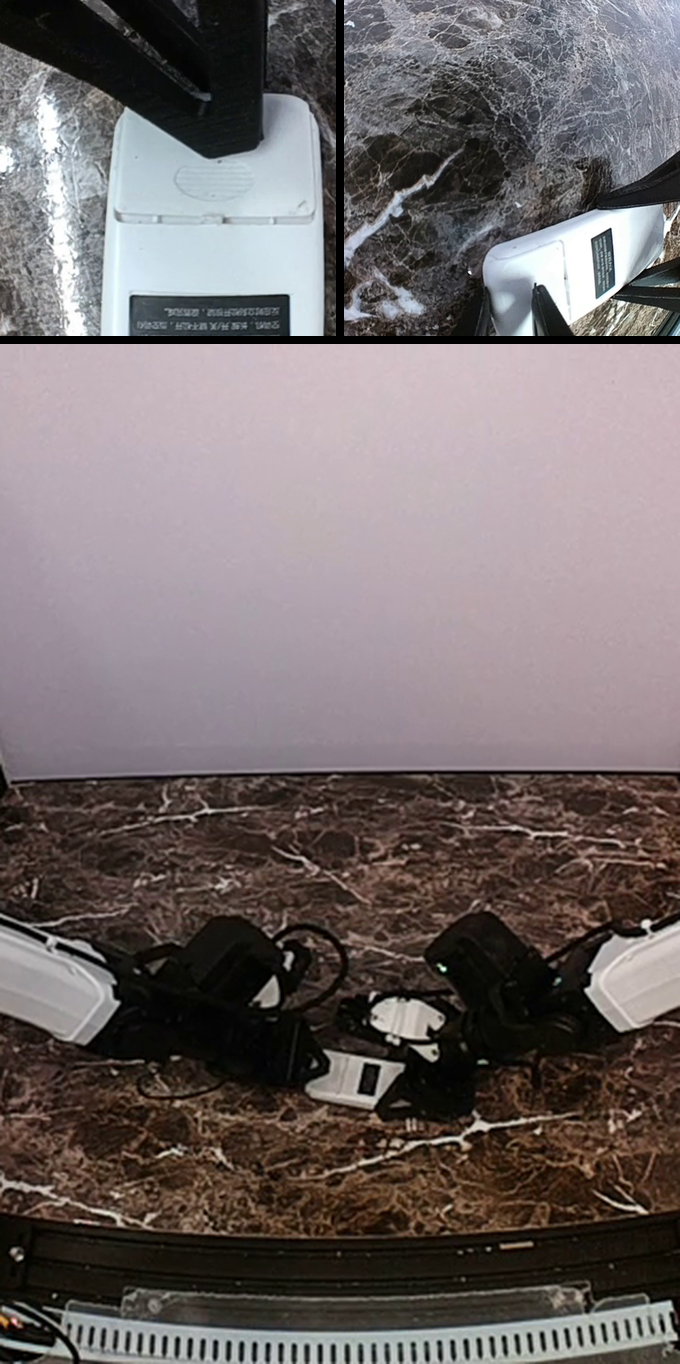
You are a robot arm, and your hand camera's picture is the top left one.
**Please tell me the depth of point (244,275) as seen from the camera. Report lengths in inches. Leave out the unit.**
3.4

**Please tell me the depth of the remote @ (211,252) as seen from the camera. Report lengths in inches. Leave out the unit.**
3.5

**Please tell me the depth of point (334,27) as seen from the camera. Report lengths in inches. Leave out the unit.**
4.7

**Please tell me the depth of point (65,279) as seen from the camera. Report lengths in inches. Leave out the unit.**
4.3

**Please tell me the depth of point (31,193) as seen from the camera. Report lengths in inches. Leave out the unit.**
4.7

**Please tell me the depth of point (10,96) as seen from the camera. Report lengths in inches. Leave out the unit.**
5.1

